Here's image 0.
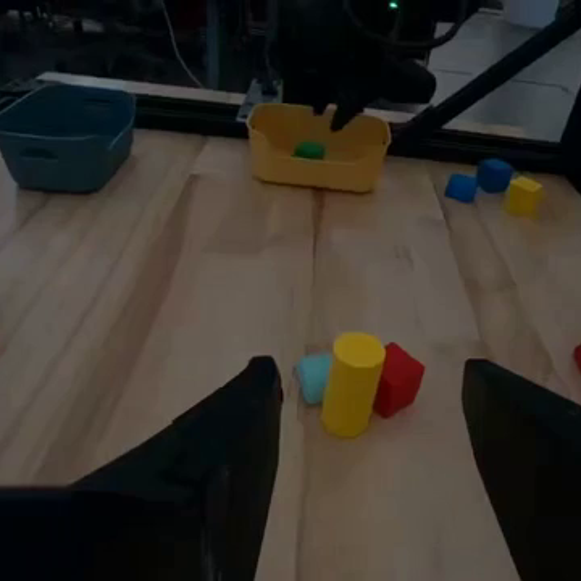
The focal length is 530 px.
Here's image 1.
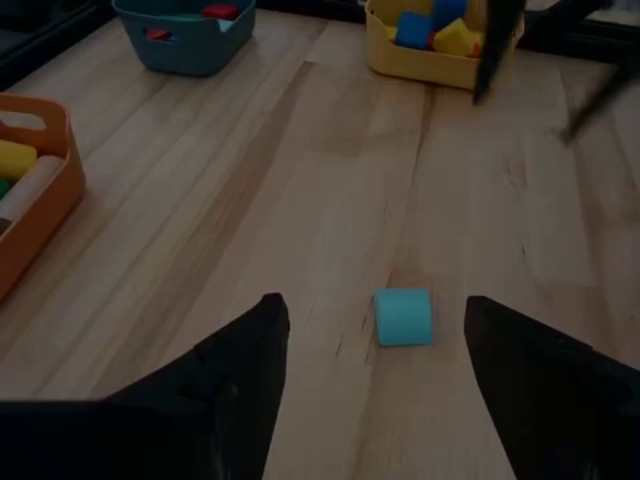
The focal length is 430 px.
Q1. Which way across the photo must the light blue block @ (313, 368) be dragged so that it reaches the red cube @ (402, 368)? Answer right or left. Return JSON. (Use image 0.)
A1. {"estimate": "right"}

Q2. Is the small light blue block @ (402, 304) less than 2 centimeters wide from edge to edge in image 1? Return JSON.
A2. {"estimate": false}

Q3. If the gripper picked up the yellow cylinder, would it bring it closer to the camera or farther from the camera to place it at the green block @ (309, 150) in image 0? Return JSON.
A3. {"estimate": "farther"}

